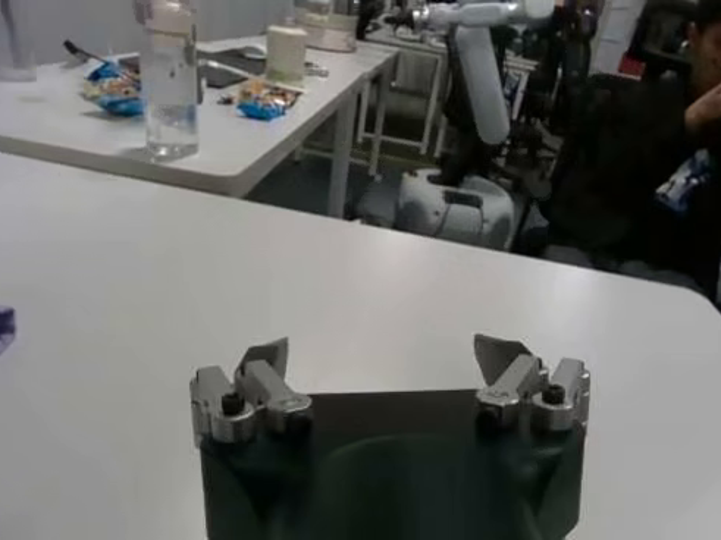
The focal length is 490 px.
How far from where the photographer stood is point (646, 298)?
50.1 centimetres

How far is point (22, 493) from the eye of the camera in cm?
25.5

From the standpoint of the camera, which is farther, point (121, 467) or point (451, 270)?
point (451, 270)

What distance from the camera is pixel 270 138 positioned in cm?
83.2

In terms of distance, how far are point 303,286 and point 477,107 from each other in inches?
72.83

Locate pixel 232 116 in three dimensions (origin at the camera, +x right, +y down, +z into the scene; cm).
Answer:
(-23.4, -28.3, 92.0)

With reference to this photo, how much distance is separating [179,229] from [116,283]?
11.0cm

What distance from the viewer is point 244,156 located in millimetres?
738

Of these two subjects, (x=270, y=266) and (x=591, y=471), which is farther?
(x=270, y=266)

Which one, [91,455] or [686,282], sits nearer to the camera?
[91,455]

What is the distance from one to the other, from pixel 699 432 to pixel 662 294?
21.8cm

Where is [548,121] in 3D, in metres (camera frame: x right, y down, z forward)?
(1.372, -1.083, 3.456)

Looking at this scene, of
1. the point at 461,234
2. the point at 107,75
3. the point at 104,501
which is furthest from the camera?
the point at 461,234

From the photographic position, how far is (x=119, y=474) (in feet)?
0.880

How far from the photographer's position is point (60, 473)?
0.874 ft

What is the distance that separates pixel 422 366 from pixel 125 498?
208 millimetres

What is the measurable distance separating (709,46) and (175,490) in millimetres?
1415

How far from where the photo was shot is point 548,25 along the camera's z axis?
1.707m

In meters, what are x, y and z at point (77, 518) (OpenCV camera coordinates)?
(-0.138, 0.122, 0.246)

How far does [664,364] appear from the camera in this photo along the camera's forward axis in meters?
0.403

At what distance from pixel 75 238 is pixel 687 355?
575 millimetres

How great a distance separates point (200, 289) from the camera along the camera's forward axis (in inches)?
16.70

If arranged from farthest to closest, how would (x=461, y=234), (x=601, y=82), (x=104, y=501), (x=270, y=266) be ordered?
(x=461, y=234), (x=601, y=82), (x=270, y=266), (x=104, y=501)
